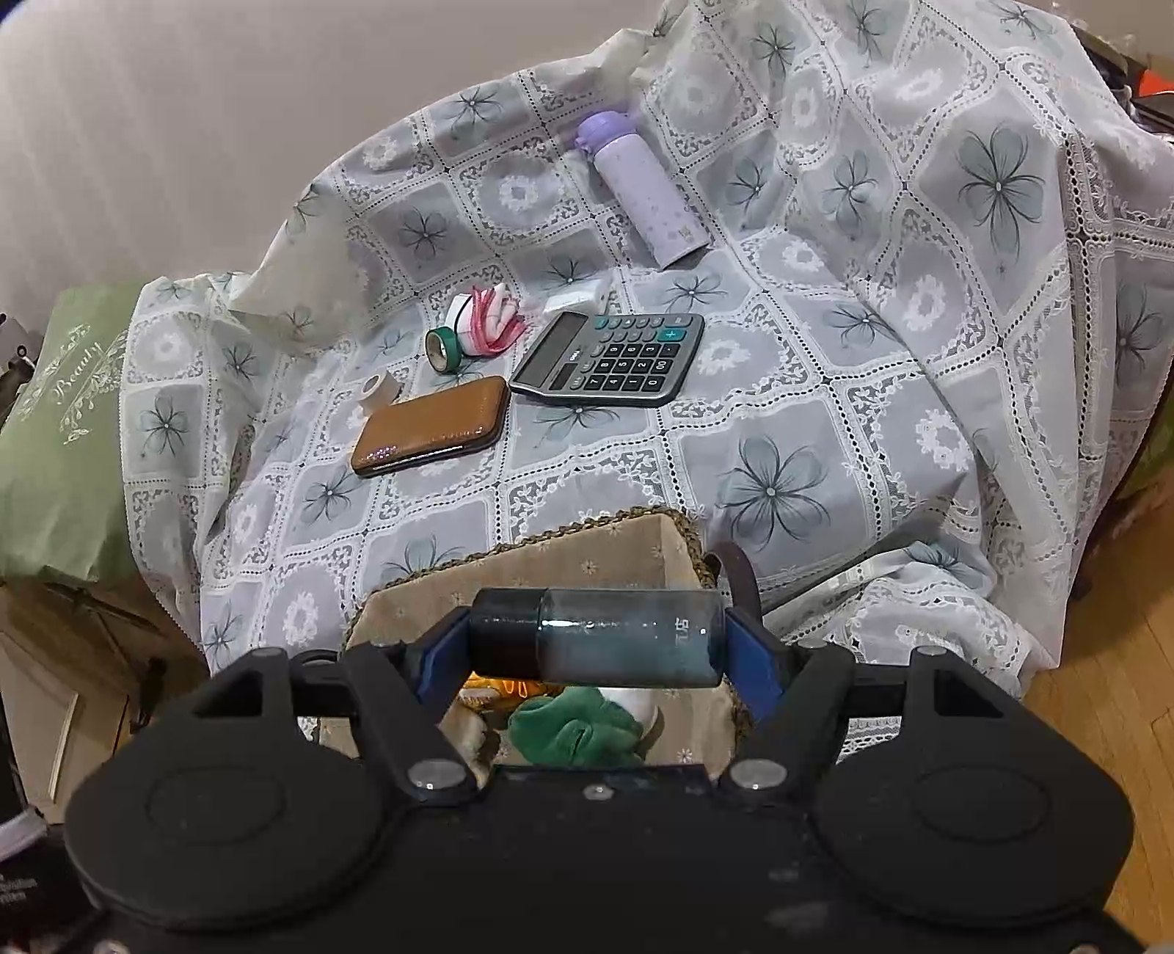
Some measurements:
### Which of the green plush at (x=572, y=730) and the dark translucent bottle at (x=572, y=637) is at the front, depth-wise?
dark translucent bottle

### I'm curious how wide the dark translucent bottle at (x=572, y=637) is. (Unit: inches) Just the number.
0.9

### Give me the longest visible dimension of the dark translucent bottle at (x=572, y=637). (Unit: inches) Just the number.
2.3

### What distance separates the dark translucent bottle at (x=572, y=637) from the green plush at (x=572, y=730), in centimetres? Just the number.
18.2

